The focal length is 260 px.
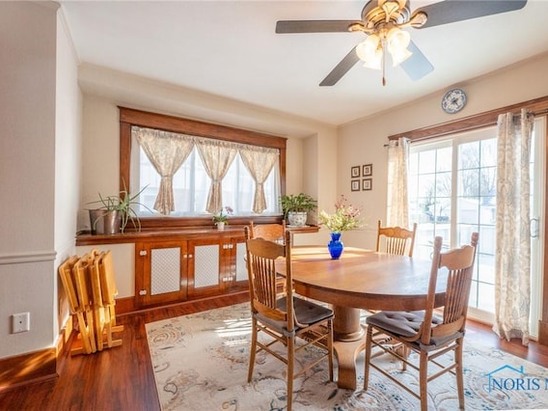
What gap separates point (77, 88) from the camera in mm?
2828

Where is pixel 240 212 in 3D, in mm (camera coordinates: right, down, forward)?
(-528, 117, 4241)

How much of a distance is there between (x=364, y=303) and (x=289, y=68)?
2346 mm

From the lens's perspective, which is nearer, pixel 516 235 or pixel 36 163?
pixel 36 163

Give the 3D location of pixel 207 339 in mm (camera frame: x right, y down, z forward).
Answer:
(-606, 1233, 2449)

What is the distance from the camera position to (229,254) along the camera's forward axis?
11.9ft

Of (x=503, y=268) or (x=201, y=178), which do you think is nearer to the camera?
(x=503, y=268)

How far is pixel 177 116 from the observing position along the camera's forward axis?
3654 mm

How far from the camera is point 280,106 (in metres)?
3.80

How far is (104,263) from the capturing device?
2.29m

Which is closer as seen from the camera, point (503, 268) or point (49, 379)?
point (49, 379)

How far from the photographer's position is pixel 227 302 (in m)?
3.38

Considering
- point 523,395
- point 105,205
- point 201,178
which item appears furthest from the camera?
point 201,178

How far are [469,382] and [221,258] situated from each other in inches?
109

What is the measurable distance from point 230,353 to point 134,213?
7.12 feet

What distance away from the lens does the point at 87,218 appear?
3.13 meters

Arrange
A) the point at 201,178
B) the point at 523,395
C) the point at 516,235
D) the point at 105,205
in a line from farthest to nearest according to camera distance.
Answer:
the point at 201,178, the point at 105,205, the point at 516,235, the point at 523,395

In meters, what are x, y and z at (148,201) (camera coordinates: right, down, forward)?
(-1.66, -0.06, 3.53)

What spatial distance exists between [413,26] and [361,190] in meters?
2.91

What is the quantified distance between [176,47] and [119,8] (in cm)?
51

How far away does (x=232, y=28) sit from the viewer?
6.93 feet

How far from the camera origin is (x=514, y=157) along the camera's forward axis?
96.2 inches

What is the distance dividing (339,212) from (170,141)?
258 centimetres
